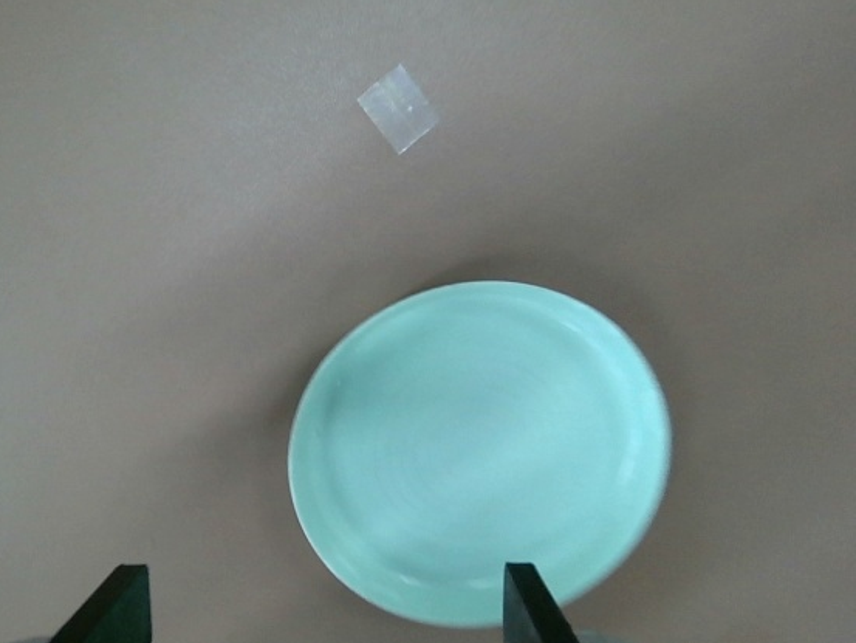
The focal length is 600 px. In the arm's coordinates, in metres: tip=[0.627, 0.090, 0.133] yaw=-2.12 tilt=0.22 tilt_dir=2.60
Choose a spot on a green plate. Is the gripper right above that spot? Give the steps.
Green plate: at (482, 428)
Where the gripper would land: (342, 396)
Error right in the picture ≈ 0.069 m
Error up in the picture ≈ -0.020 m
Picture right, in the arm's axes = (cos(yaw), sin(yaw)) = (cos(-2.12), sin(-2.12)) = (-0.522, -0.853)
Picture up, in the arm's axes = (-sin(yaw), cos(yaw)) = (0.853, -0.522)
Move = error right · picture right + error up · picture up = 0.069 · (-0.522, -0.853) + (-0.020) · (0.853, -0.522) = (-0.053, -0.048) m
New position = tip + move = (0.627, 0.090) + (-0.053, -0.048) = (0.574, 0.042) m
Length of the move = √((-0.053)² + (-0.048)²) = 0.072 m
Lined up (within 0.02 m)? 0.072 ≥ 0.02, so no
